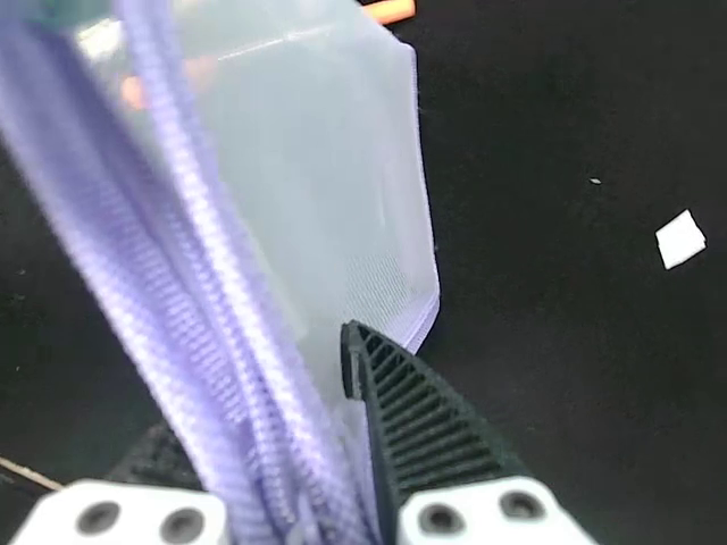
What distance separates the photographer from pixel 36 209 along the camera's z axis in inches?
9.81

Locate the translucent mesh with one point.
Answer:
[319,149]

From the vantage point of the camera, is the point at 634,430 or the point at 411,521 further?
the point at 634,430

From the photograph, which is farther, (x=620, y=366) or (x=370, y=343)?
(x=620, y=366)

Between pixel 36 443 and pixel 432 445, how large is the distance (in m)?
0.259

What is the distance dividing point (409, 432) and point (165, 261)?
0.185 ft

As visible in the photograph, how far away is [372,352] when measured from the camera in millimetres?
125

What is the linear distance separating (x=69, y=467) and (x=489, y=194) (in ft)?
0.849

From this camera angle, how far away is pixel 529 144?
0.837ft

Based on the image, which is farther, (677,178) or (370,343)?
(677,178)

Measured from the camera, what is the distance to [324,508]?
3.90 inches

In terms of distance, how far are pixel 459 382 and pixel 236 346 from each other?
0.196 metres

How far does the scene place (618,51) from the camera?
250mm

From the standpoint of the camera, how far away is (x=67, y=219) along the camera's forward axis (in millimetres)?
94

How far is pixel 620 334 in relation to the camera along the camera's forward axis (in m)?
0.273

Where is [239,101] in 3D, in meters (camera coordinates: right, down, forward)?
(-0.048, -0.068, 0.211)

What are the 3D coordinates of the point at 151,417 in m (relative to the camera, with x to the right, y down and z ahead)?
(-0.106, 0.077, 0.268)

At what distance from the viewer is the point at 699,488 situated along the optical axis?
11.40 inches

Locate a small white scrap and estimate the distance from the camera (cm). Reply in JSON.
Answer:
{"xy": [680, 239], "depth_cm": 26.6}
